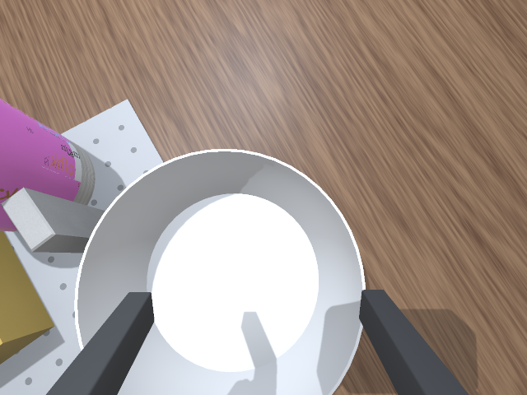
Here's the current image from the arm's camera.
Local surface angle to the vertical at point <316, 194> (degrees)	5 degrees
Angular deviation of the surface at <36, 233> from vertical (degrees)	90 degrees
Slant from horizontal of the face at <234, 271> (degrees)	0 degrees
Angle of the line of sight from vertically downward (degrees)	12 degrees
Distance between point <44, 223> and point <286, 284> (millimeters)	130 millimetres
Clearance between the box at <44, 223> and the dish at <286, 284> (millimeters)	8 millimetres
